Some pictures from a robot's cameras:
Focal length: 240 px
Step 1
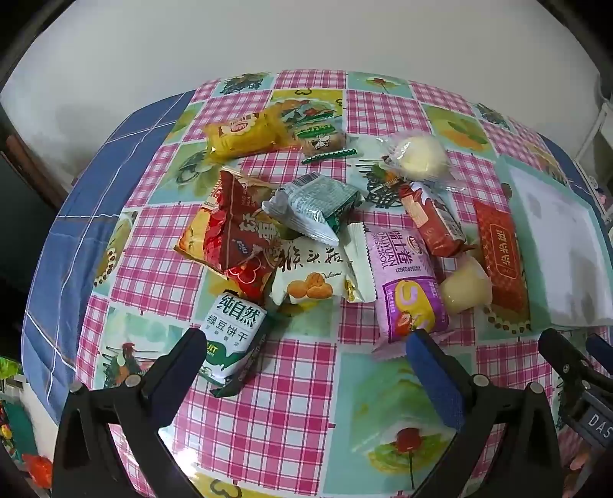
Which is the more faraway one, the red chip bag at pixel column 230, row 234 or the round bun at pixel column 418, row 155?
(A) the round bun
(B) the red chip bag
A
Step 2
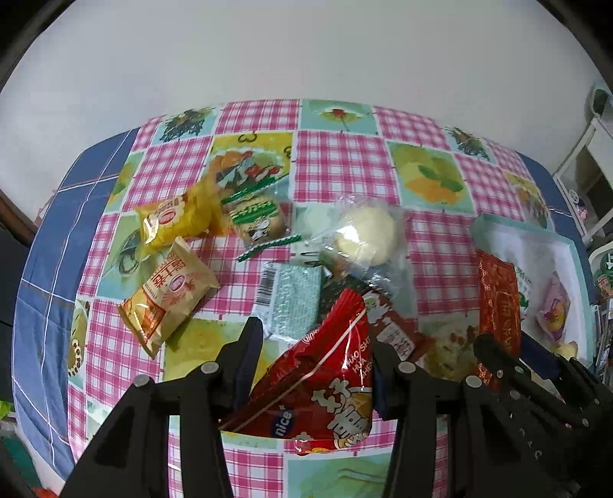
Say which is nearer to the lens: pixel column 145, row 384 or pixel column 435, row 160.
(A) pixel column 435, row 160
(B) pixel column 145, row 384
B
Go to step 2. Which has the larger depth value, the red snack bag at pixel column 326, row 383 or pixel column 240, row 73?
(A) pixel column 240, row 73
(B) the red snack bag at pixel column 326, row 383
A
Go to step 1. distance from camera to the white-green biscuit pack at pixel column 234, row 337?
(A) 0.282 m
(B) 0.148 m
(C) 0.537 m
B
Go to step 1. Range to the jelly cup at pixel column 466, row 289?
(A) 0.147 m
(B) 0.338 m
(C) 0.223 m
A
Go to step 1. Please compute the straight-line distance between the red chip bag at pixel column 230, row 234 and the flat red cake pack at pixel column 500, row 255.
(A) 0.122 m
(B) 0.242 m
B
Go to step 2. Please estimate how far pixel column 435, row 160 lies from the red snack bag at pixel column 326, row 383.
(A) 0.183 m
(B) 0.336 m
B
